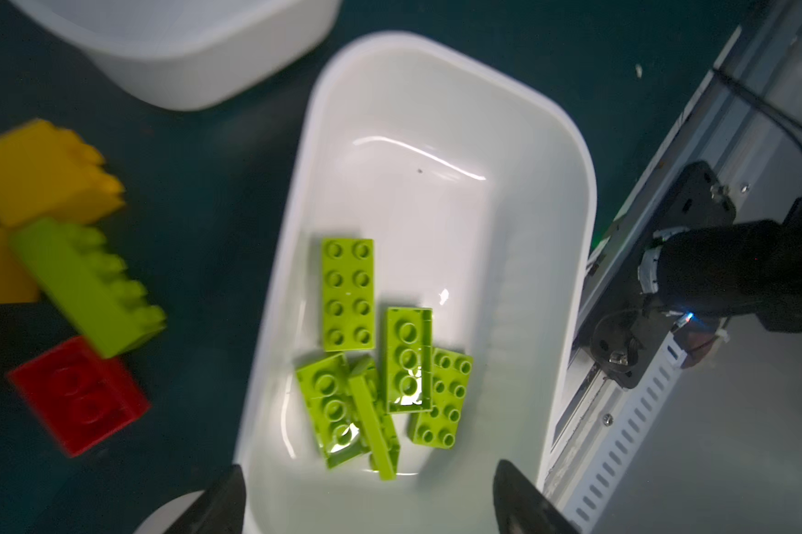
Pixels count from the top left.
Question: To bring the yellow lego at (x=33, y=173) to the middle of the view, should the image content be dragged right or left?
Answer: Right.

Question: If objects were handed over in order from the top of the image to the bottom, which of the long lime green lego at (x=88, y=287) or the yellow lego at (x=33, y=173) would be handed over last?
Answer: The long lime green lego.

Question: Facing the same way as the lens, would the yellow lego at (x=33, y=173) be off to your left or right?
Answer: Left.

